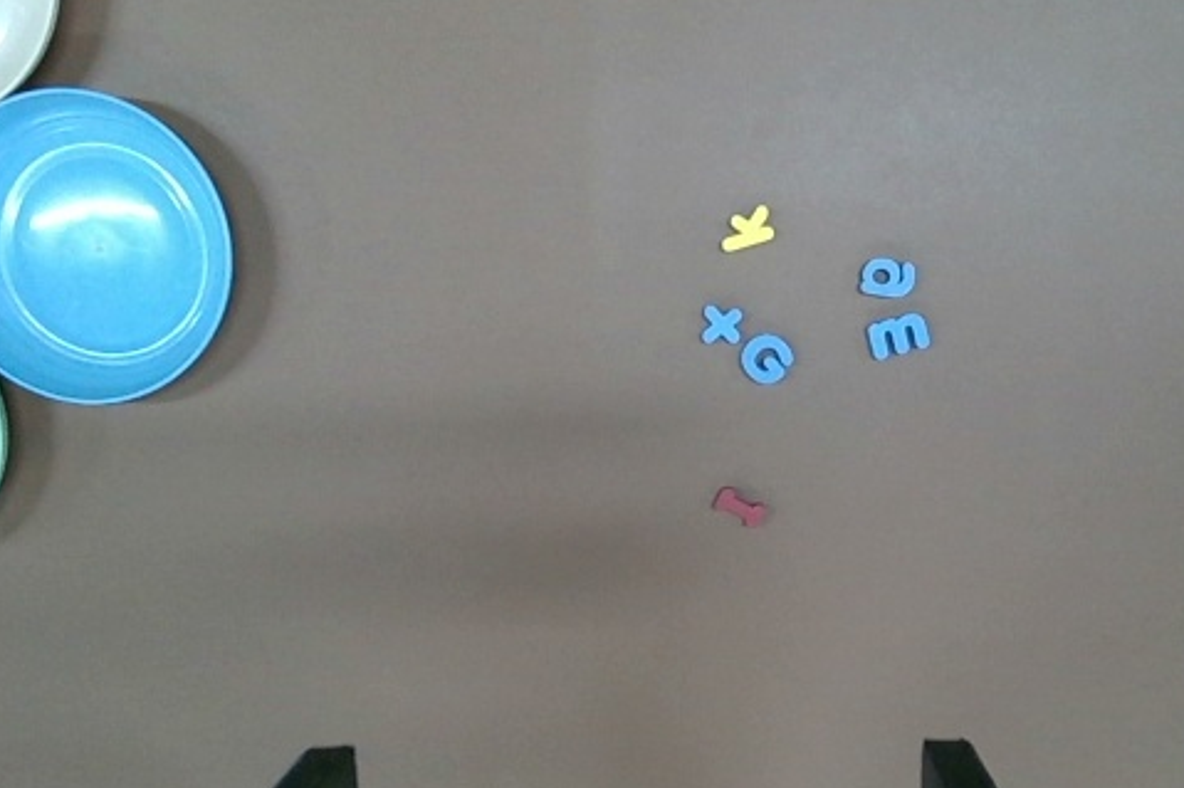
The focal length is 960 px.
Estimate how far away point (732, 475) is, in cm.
64.2
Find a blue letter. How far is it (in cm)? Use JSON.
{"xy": [898, 334], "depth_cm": 61.9}
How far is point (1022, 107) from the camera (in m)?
0.595
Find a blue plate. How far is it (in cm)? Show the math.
Pixel: (72, 228)
Endpoints: (77, 90), (77, 401)
Size in the image = 401 - 90 = 311 px
Actual size: about 19.7 cm
Depth = focal length * actual size / size in the image = 960 * 19.7 / 311 = 60.8 cm
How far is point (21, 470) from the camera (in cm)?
65.7
